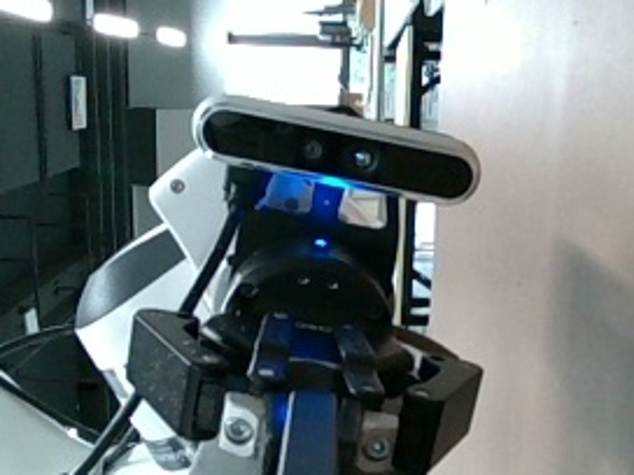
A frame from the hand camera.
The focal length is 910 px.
**Question:** Estimate depth: point (614, 429). (in mm)
**Answer:** Close to 454 mm.

**Question:** Estimate depth: point (180, 261). (in mm)
**Answer:** Close to 457 mm.

**Question:** Estimate depth: point (383, 362). (in mm)
**Answer:** Close to 291 mm.

**Question:** Estimate depth: point (399, 331). (in mm)
**Answer:** Close to 341 mm.

**Question:** Estimate depth: point (581, 87). (in mm)
**Answer:** Close to 547 mm.

